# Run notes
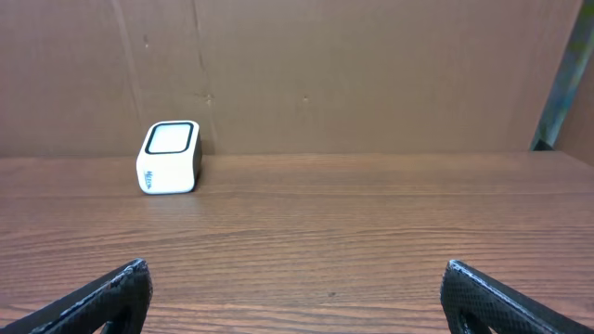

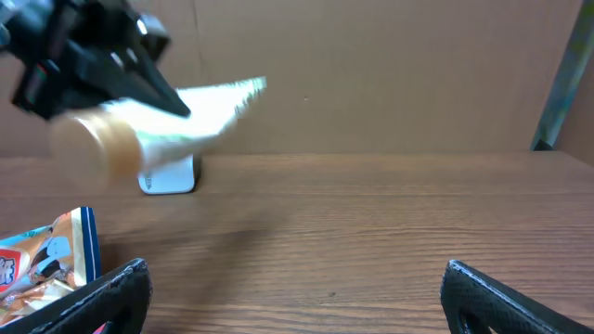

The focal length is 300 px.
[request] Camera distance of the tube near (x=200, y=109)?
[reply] The camera is separated from the tube near (x=200, y=109) by 0.262 meters.
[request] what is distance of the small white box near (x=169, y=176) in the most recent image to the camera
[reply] The small white box near (x=169, y=176) in the most recent image has a depth from the camera of 0.486 meters.
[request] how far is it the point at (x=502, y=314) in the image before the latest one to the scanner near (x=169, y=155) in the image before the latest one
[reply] distance from the point at (x=502, y=314) in the image before the latest one to the scanner near (x=169, y=155) in the image before the latest one is roughly 0.491 meters
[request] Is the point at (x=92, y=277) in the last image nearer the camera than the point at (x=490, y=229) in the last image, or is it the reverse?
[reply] Looking at the point at (x=92, y=277) in the last image and the point at (x=490, y=229) in the last image, what sits nearer the lens is the point at (x=92, y=277) in the last image.
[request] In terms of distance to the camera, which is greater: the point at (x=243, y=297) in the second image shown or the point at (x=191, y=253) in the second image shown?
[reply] Comparing the point at (x=191, y=253) in the second image shown and the point at (x=243, y=297) in the second image shown, the more distant object is the point at (x=191, y=253) in the second image shown.
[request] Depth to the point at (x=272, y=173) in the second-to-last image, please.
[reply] Seen from the camera, the point at (x=272, y=173) in the second-to-last image lies at a depth of 0.560 meters.
